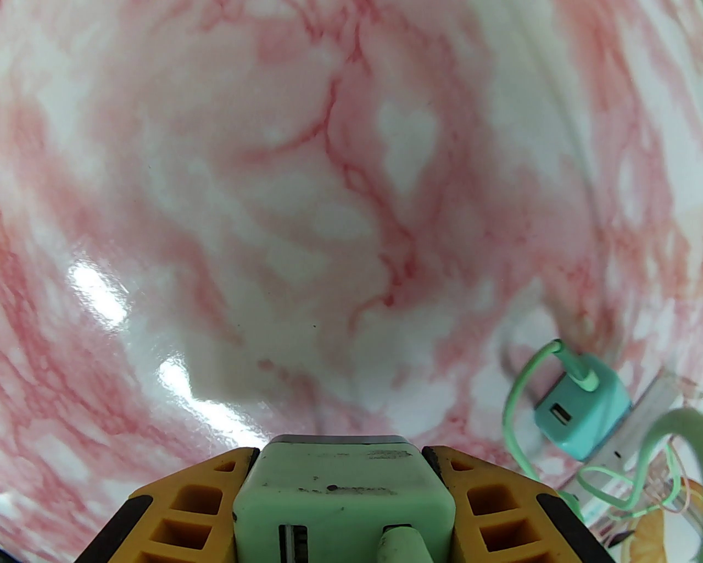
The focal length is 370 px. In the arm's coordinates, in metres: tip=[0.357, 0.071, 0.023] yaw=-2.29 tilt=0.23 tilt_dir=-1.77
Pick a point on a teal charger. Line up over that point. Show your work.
Teal charger: at (574, 417)
Going straight down, the gripper lands at: (308, 410)
Offset right in the image ≈ 0.105 m
Offset up in the image ≈ -0.018 m
Image right, in the arm's axes = (cos(yaw), sin(yaw)) = (cos(-2.29), sin(-2.29)) = (-0.659, -0.752)
Image up, in the arm's axes = (-sin(yaw), cos(yaw)) = (0.752, -0.659)
Move = offset right × image right + offset up × image up = 0.105 × (-0.659, -0.752) + (-0.018) × (0.752, -0.659) = (-0.083, -0.067) m
New position = tip + move = (0.357, 0.071) + (-0.083, -0.067) = (0.274, 0.004) m
Length of the move = √((-0.083)² + (-0.067)²) = 0.107 m
Lined up already (within 0.02 m)? 0.107 ≥ 0.02, so no
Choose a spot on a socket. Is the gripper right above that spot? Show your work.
Socket: at (618, 452)
Going straight down, the gripper lands at: (308, 410)
Offset right in the image ≈ 0.205 m
Offset up in the image ≈ -0.093 m
Image right, in the arm's axes = (cos(yaw), sin(yaw)) = (cos(-2.29), sin(-2.29)) = (-0.659, -0.752)
Image up, in the arm's axes = (-sin(yaw), cos(yaw)) = (0.752, -0.659)
Move = offset right × image right + offset up × image up = 0.205 × (-0.659, -0.752) + (-0.093) × (0.752, -0.659) = (-0.205, -0.093) m
New position = tip + move = (0.357, 0.071) + (-0.205, -0.093) = (0.152, -0.022) m
Length of the move = √((-0.205)² + (-0.093)²) = 0.225 m
Lined up (within 0.02 m)? 0.225 ≥ 0.02, so no
